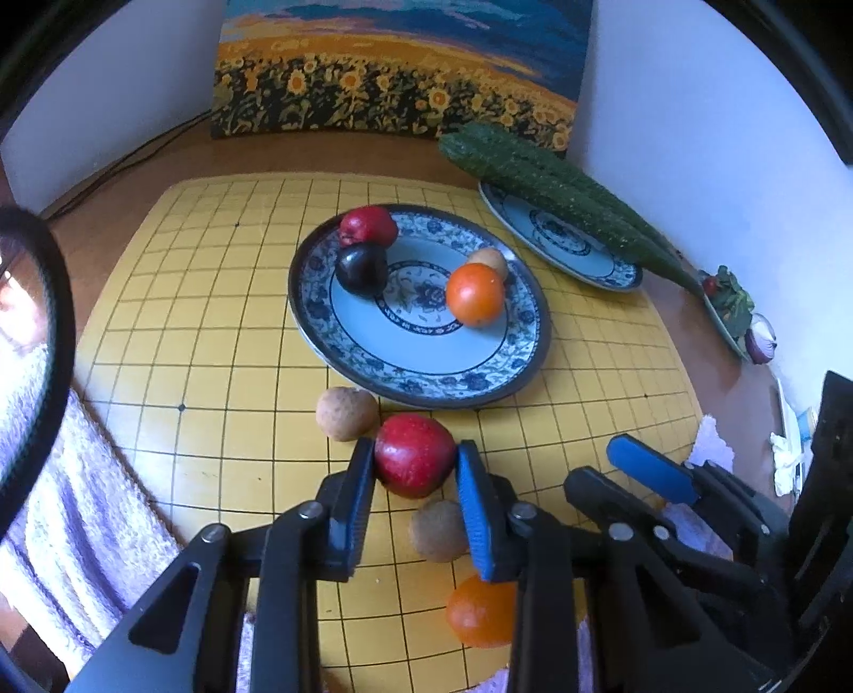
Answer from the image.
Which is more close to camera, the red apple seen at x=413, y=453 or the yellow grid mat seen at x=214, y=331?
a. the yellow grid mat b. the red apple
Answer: b
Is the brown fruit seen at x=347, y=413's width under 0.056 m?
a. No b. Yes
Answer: b
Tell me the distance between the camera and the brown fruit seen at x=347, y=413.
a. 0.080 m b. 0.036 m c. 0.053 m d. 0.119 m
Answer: d
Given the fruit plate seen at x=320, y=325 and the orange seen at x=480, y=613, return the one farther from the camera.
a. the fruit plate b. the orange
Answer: a
